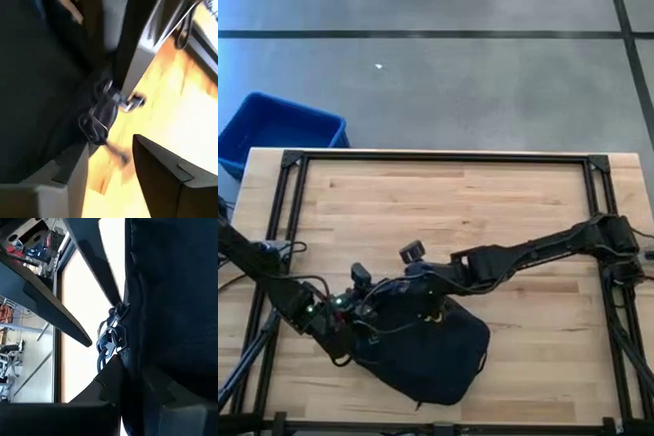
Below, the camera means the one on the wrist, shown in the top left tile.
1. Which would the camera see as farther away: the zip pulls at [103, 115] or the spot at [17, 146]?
The spot at [17, 146] is more distant.
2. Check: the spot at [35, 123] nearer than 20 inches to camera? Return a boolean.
True
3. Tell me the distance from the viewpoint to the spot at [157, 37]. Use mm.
I'd estimate 108 millimetres.
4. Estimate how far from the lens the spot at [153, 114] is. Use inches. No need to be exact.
It's 14 inches away.
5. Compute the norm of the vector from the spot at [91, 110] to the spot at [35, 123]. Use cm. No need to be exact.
Around 15 centimetres, point to point.
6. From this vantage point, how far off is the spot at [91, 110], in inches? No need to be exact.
Its depth is about 4 inches.
